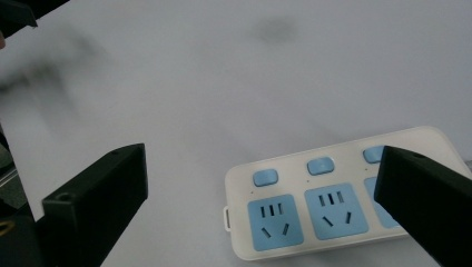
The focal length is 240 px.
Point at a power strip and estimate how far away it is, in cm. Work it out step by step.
Position in the image: (302, 208)
Edges: (336, 144), (357, 243)
Size in the image = sqrt((357 - 336)**2 + (243 - 144)**2) = 101 px
Actual size ~ 6.9 cm
Depth = focal length * actual size / size in the image = 240 * 6.9 / 101 = 16.4 cm
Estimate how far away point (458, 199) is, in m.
0.060
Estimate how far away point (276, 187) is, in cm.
17.9
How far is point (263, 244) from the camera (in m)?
0.163
